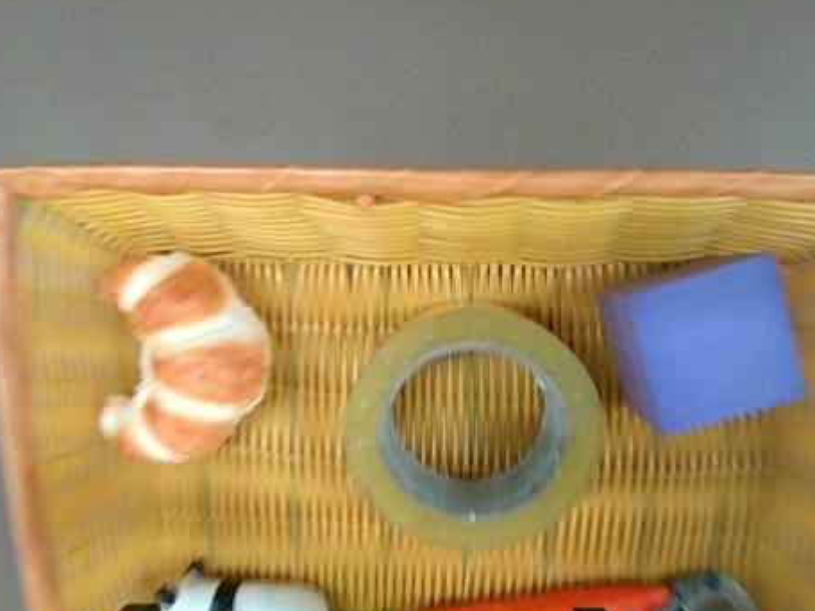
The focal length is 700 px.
Looking at this image, is the tape too wide for a gripper whose fingers open to 6 inches?
A) Yes B) No
B)
When the tape is moved to the basket at (806,499), does it go right or left in the photo?
A) right B) left
A)
